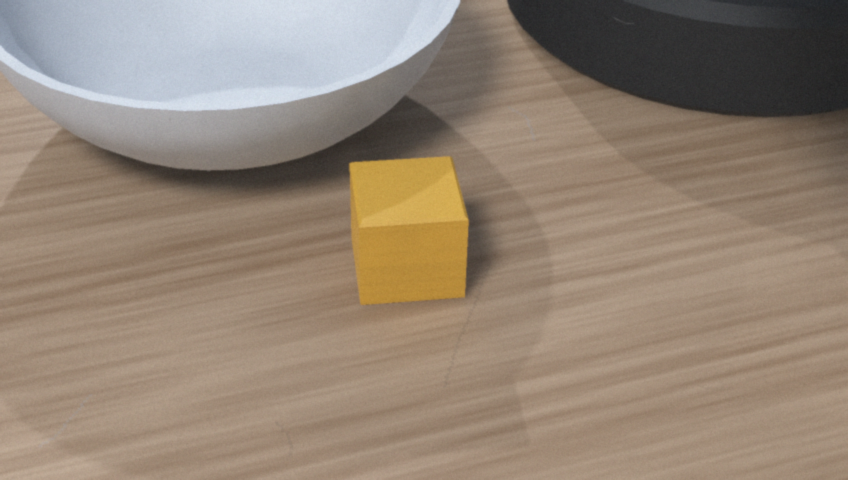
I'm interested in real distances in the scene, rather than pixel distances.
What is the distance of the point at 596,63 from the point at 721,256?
0.264ft

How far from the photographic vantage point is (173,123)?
286 millimetres

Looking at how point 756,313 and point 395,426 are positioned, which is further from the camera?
point 756,313

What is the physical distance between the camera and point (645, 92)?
0.357m

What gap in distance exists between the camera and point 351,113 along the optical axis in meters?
0.301

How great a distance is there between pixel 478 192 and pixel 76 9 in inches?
5.19

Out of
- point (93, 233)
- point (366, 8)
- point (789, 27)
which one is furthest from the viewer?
point (366, 8)

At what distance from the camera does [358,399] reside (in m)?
0.268

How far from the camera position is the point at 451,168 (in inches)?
11.53

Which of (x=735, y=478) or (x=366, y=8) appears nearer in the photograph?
(x=735, y=478)

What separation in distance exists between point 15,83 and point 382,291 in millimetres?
103

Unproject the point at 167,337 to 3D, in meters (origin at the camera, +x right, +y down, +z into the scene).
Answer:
(-0.058, 0.022, 0.282)

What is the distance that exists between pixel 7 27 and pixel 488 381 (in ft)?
0.538

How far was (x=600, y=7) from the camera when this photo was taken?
1.151ft

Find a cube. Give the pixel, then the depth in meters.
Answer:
[408,230], 0.278 meters

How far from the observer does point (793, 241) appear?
0.313 meters

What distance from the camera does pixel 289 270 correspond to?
0.988 feet

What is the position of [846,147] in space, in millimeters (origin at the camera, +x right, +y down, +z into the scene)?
(117, -26, 346)
